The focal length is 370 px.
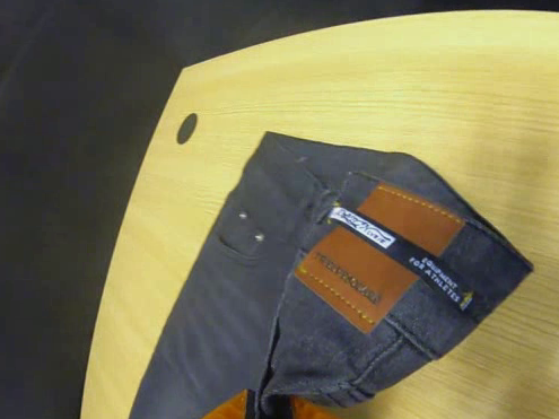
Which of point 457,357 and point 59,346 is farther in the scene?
point 59,346

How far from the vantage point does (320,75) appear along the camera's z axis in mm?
360

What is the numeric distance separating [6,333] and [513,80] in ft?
2.655

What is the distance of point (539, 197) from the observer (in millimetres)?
173

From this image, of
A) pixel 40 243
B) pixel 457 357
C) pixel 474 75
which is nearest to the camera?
pixel 457 357

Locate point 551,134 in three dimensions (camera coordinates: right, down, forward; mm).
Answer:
(170, -58, 174)

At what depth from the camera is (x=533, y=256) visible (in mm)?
165

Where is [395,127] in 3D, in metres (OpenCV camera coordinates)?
(0.092, -0.075, 0.269)

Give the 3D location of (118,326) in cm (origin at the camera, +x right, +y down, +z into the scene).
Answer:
(-27.7, 22.4, 54.5)

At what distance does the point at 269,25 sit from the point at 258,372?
0.691m

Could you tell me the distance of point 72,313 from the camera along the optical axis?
23.52 inches

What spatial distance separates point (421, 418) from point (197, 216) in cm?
36.0

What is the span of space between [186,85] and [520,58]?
577 millimetres

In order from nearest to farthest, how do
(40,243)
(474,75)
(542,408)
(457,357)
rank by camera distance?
(542,408)
(457,357)
(474,75)
(40,243)

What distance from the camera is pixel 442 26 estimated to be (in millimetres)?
261

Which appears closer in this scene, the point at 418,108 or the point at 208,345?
the point at 418,108

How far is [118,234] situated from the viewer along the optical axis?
2.147ft

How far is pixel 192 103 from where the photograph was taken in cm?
58.5

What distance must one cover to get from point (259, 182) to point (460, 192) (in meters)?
0.194

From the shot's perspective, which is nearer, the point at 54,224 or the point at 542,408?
the point at 542,408

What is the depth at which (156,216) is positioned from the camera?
541mm

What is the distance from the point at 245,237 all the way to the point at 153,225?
0.264 meters

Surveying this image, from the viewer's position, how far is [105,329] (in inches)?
23.24
